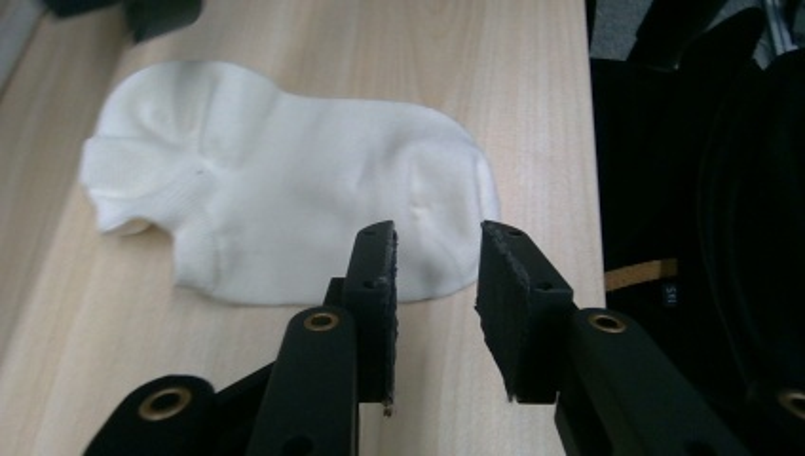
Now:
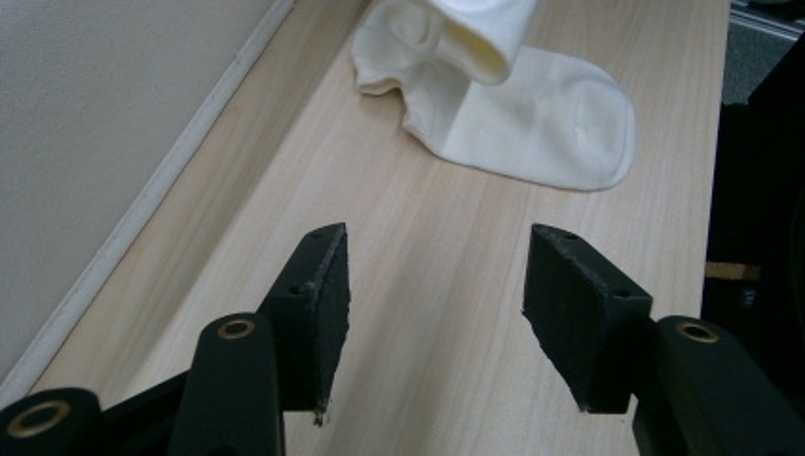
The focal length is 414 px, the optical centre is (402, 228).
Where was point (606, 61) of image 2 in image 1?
[444, 93]
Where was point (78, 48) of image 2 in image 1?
out of view
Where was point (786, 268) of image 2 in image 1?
[701, 264]
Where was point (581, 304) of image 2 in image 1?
on the gripper
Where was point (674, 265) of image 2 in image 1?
hidden
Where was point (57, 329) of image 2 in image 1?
out of view
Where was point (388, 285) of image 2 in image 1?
out of view
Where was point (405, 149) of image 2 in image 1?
[191, 306]
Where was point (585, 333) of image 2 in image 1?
on the gripper
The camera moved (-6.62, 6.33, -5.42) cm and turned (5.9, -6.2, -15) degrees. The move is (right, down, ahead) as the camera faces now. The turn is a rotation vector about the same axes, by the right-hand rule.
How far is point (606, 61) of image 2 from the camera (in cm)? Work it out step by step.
Same point in image 1: (444, 93)
Lens distortion: small
Corrected for the turn = (444, 93) rotated by (-5.9, 6.2, 15) degrees = (516, 157)
Shift in y = 157 - 61 = 96 px
Pixels from centre = 157 - 228 = -71 px
Depth = (focal length · move down - pixels from centre · move ahead) / shift = (414 · 6.33 - (-71) · (-5.42)) / 96 = (2620.62 - 384.82) / 96 = 2235.8 / 96 = 23.3 cm
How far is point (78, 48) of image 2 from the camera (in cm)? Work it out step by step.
Same point in image 1: out of view, so can't triangulate
Depth by eye ≈ 13.1 cm
